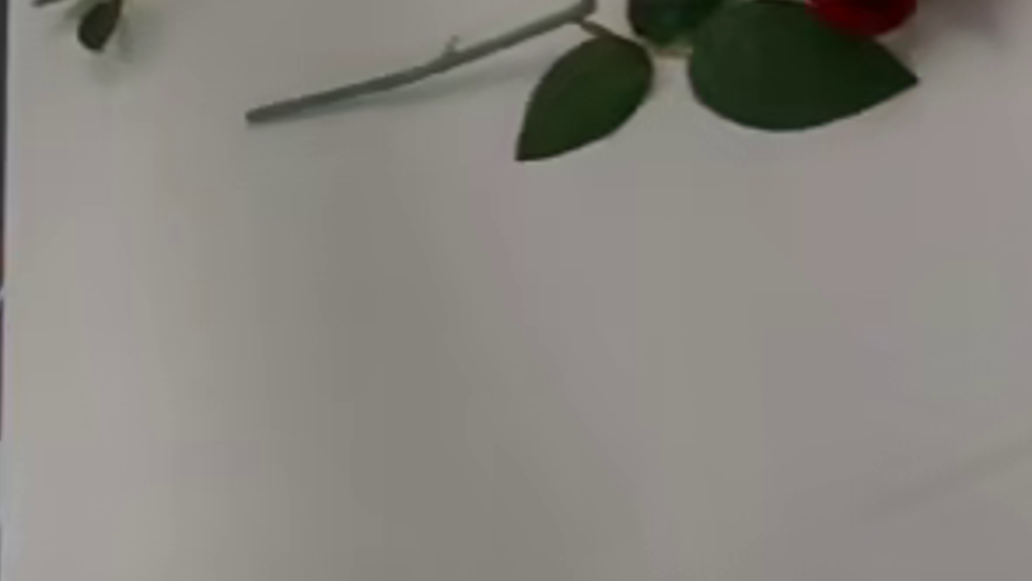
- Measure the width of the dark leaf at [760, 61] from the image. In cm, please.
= 4.1
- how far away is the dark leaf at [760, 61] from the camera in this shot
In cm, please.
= 46.0
